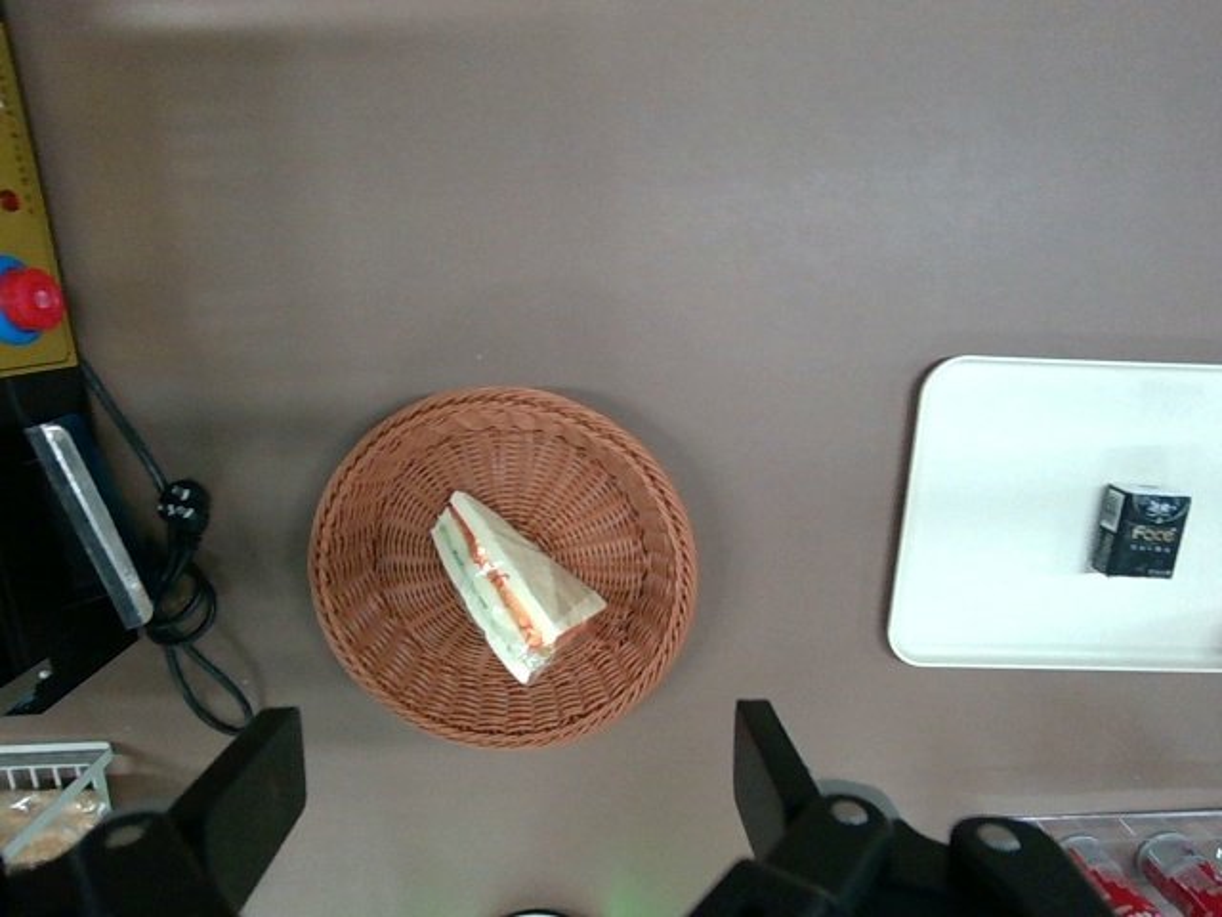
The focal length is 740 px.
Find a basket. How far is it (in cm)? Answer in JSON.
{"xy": [382, 574], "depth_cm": 60.4}
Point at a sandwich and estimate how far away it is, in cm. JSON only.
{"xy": [514, 589], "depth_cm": 51.5}
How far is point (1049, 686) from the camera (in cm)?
65.0
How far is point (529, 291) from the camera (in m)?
0.56
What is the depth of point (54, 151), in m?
0.54
